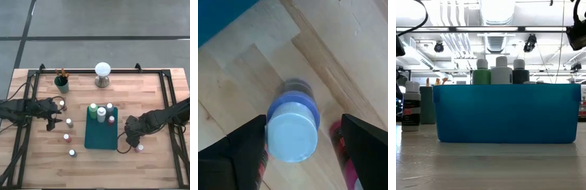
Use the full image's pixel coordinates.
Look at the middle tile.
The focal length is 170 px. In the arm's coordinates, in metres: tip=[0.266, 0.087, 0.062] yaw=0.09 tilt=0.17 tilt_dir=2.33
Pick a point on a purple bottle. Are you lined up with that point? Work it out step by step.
Purple bottle: at (293, 126)
Spot straight below the gripper: (307, 123)
Gap right in the image: about -0.007 m
Gap up in the image: about 0.009 m
Image right, in the arm's axes = (cos(yaw), sin(yaw)) = (cos(0.09), sin(0.09)) = (0.996, 0.090)
Image up, in the arm's axes = (-sin(yaw), cos(yaw)) = (-0.090, 0.996)
Move = gap right * image right + gap up * image up = -0.007 * (0.996, 0.090) + 0.009 * (-0.090, 0.996) = (-0.008, 0.008) m
Goal = tip + move = (0.266, 0.087) + (-0.008, 0.008) = (0.258, 0.095) m
Distance to move = sqrt((-0.008)^2 + 0.008^2) = 0.011 m
Lined up (within 0.02 m)? 0.011 < 0.02, so yes
